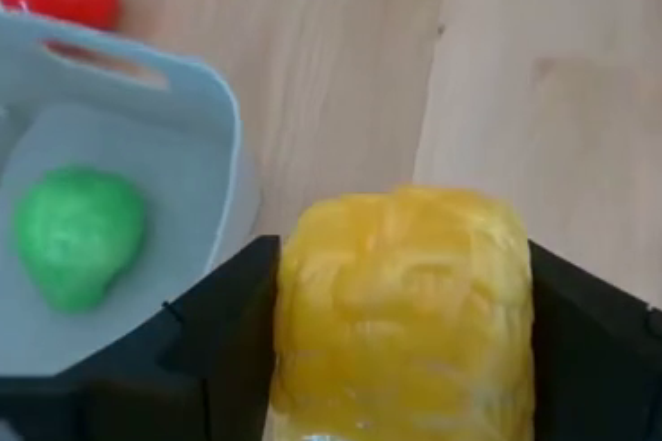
With x increasing to the right across the image, is the x-coordinate of the green ball at pixel column 81, row 212 less than that of the yellow produce at pixel column 404, row 311?
Answer:
yes
Which way, leftward or rightward in the camera's view, must the green ball at pixel column 81, row 212 be slid to knock into the yellow produce at pixel column 404, row 311?
Answer:
rightward
Would the yellow produce at pixel column 404, row 311 need a longer hook than the green ball at pixel column 81, row 212 to pull it in to the camera?
Answer:
no
